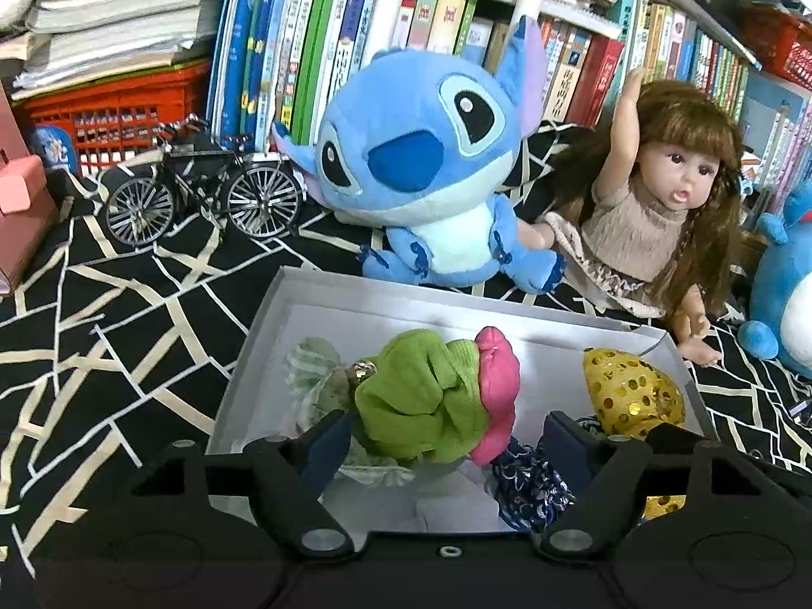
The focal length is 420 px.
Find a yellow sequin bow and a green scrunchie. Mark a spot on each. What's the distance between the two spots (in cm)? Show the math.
Yellow sequin bow: at (628, 388), depth ~ 20.7 cm
Green scrunchie: at (418, 394), depth ~ 16.4 cm
Offset in the image plane ~ 10.6 cm
Depth offset = 20.7 - 16.4 = 4.3 cm
Distance = sqrt(offset in the image plane**2 + depth offset**2) = sqrt(10.6**2 + 4.3**2) = 11.4 cm
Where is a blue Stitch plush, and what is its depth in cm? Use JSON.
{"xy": [418, 174], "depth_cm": 25.2}
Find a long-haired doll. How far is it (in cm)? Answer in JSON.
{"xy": [661, 208], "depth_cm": 32.2}
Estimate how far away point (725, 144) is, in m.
0.270
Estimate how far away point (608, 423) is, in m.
0.209
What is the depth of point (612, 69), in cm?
32.1
